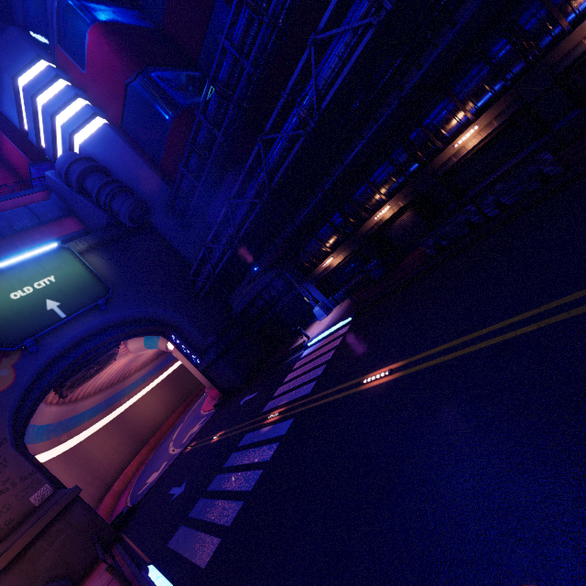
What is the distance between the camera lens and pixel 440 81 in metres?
12.1

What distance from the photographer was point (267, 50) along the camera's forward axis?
17.8 metres

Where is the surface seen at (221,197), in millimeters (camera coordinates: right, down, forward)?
(-6447, -8582, 26281)

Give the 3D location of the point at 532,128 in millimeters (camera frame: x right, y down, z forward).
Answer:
(9966, -6841, 12195)

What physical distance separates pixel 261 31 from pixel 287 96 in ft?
18.6

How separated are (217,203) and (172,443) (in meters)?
27.3

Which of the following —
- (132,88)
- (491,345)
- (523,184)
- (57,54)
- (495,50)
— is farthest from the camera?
(57,54)

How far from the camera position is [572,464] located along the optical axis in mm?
3500

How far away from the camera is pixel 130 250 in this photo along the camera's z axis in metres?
26.9

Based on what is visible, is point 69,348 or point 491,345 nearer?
point 491,345

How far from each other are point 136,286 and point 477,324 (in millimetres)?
26000

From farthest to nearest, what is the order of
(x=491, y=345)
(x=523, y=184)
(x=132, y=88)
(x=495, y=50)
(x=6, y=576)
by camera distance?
(x=132, y=88)
(x=6, y=576)
(x=495, y=50)
(x=523, y=184)
(x=491, y=345)

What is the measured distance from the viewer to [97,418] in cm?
4069

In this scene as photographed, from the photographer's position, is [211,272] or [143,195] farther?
[143,195]

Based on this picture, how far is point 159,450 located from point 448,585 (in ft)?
140

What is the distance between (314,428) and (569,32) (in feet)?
53.7

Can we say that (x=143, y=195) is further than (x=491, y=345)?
Yes

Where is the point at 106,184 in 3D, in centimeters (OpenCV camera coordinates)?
(-1581, -921, 2486)

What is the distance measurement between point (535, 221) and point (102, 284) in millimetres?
27123

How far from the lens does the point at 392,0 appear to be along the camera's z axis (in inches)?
428

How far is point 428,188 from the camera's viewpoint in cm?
1474

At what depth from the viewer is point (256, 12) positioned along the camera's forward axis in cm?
1647

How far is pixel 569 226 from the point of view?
7.37 m
